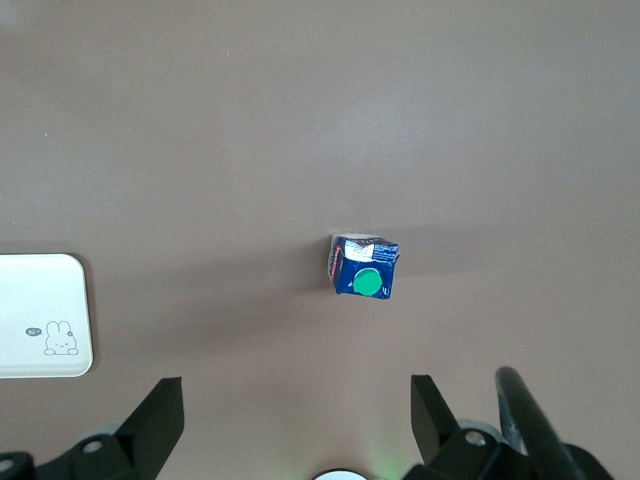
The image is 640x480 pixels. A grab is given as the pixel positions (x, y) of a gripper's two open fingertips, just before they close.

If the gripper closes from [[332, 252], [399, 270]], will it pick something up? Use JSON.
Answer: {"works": true}

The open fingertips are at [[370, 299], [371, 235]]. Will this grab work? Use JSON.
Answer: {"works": true}

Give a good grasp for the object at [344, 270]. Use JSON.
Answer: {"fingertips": [[331, 262], [399, 270]]}

